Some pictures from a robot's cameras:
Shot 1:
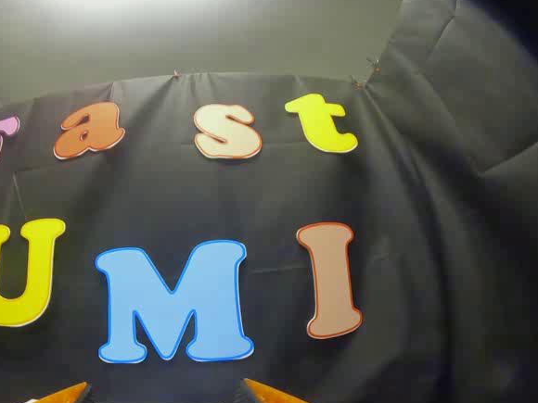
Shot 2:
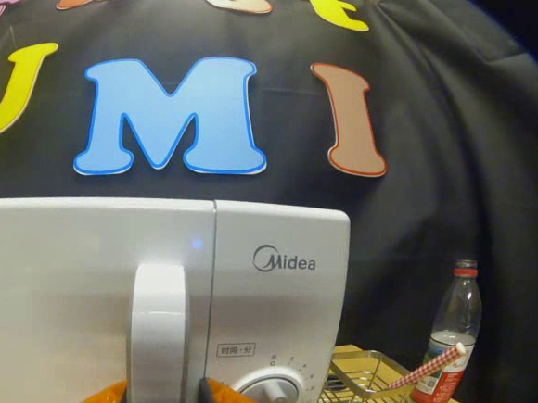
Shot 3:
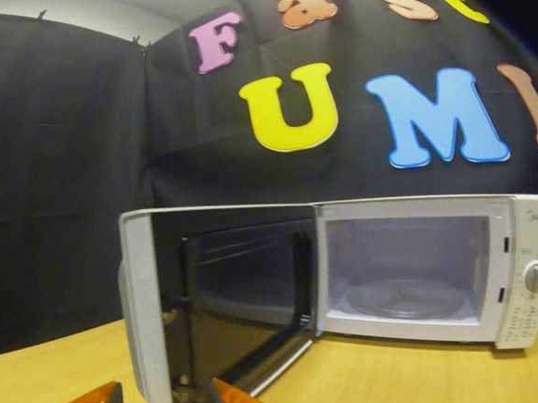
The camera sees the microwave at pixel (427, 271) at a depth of 0.59m.
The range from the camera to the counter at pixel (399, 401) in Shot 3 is 0.25m.
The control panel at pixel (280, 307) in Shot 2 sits 0.13m from the camera.
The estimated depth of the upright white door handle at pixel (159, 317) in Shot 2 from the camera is 0.09m.
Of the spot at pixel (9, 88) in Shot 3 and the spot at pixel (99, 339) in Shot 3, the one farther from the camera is the spot at pixel (9, 88) in Shot 3.
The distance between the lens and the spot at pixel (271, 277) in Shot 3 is 0.30m.
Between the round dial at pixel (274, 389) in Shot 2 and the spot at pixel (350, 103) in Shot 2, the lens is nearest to the round dial at pixel (274, 389) in Shot 2.
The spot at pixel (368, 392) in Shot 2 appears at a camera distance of 0.20m.
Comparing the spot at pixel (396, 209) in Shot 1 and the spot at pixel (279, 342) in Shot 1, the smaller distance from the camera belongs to the spot at pixel (279, 342) in Shot 1.
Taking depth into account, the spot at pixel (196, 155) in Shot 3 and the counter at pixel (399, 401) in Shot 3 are 0.95m apart.
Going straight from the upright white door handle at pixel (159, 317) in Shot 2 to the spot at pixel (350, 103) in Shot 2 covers 0.62m.
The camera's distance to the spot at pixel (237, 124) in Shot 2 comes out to 0.51m.
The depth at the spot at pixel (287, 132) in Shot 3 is 0.86m.
